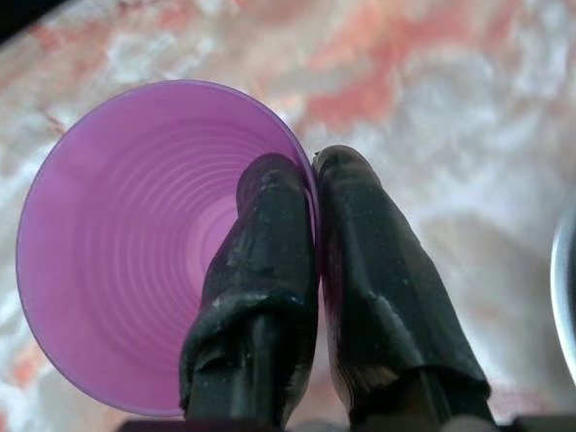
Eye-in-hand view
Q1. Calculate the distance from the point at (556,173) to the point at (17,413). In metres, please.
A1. 0.319 m

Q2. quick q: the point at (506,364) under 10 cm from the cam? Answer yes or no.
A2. no

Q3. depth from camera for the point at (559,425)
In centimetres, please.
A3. 5.2 cm

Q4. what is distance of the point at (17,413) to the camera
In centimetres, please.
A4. 22.5 cm

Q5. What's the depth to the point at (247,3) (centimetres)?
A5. 39.8 cm

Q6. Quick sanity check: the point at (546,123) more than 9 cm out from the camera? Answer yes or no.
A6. yes

